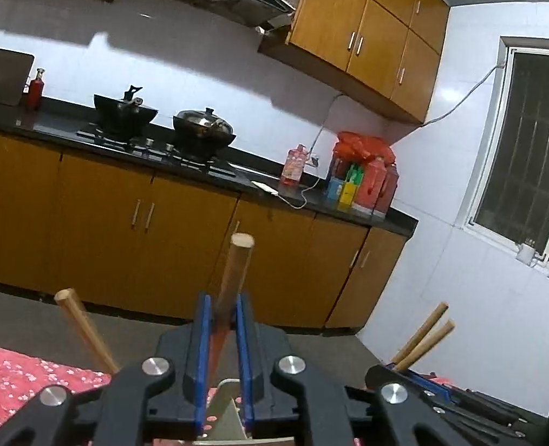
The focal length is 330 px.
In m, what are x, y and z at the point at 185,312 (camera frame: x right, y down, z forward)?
(-0.419, 0.436, 1.528)

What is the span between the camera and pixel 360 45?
164.4cm

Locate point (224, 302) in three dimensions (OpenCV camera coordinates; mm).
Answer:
(-17, 27, 110)

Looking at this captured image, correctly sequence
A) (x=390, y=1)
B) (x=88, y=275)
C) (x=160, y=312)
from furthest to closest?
(x=390, y=1)
(x=160, y=312)
(x=88, y=275)

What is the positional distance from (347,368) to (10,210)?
1.862 m

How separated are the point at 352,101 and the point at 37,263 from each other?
2.121 m

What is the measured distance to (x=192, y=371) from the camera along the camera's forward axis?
0.251ft

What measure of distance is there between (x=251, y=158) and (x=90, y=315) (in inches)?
49.84

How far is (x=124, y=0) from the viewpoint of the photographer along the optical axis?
1.368m

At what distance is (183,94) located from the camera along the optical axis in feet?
5.559

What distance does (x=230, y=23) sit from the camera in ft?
5.460

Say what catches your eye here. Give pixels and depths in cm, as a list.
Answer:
- upright handle [236,267]: 10.4 cm

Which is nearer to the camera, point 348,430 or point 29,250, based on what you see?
point 348,430

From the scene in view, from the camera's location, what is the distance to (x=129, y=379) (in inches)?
2.63

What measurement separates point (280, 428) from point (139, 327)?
1.534 meters

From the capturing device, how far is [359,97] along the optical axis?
204.7 centimetres

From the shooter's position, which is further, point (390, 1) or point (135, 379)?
point (390, 1)

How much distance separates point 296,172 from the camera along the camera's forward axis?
2036mm
